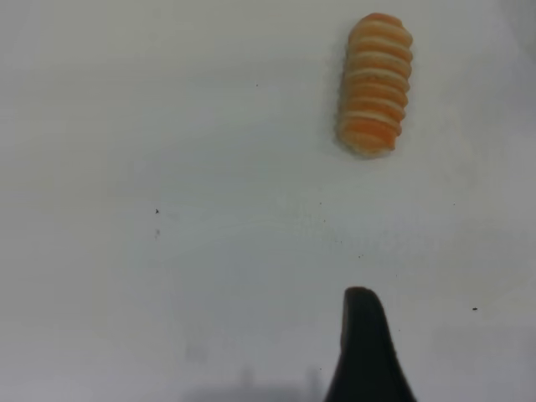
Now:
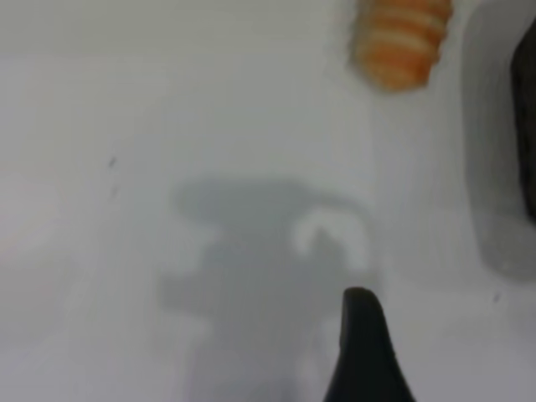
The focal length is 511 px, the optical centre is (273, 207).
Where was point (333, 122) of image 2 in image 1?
[326, 181]
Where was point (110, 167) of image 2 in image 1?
[153, 219]
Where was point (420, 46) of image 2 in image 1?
[384, 120]
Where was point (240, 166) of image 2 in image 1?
[255, 215]
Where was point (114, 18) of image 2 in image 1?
[161, 115]
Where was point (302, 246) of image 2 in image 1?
[307, 277]
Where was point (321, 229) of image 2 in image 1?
[321, 263]
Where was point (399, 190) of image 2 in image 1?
[382, 230]
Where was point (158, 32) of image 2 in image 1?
[193, 124]
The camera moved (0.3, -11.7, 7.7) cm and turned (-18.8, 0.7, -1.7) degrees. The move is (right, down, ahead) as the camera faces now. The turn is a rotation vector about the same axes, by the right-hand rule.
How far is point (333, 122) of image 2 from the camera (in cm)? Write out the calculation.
Same point in image 1: (326, 181)
Lens distortion: small
Corrected for the turn = (326, 181) rotated by (18.8, -0.7, 1.7) degrees = (327, 5)
Shift in y = 5 - 122 = -117 px
Pixels from centre = 5 - 207 = -202 px
Depth = (focal length × move down - pixels from centre × move ahead) / shift = (511 × (-11.7) - (-202) × 7.7) / (-117) = (-5978.7 - (-1555.4)) / (-117) = -4423.3 / (-117) = 37.8 cm
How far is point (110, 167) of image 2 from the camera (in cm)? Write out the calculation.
Same point in image 1: (153, 219)
Lens distortion: small
Corrected for the turn = (153, 219) rotated by (18.8, -0.7, 1.7) degrees = (143, 42)
Shift in y = 42 - 167 = -125 px
Pixels from centre = 42 - 207 = -165 px
Depth = (focal length × move down - pixels from centre × move ahead) / shift = (511 × (-11.7) - (-165) × 7.7) / (-125) = (-5978.7 - (-1270.5)) / (-125) = -4708.2 / (-125) = 37.7 cm
